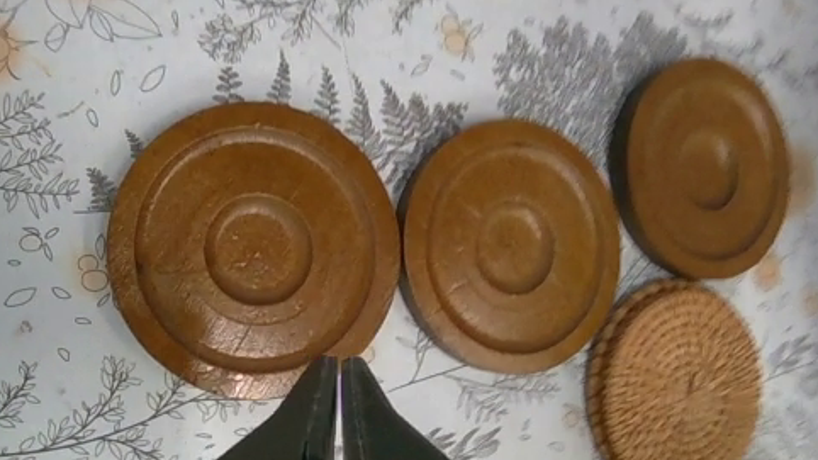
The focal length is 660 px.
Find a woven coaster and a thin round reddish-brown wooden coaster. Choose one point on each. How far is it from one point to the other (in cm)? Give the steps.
Woven coaster: pixel (674, 384), depth ≈ 30.7 cm
Thin round reddish-brown wooden coaster: pixel (705, 184), depth ≈ 32.5 cm
Difference in the image plane ≈ 10.0 cm
Depth difference = 32.5 − 30.7 = 1.8 cm
Total distance = √(difference in the image plane² + depth difference²) = √(10.0² + 1.8²) = 10.2 cm
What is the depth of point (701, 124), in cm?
32.3
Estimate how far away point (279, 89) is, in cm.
25.6
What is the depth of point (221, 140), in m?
0.24
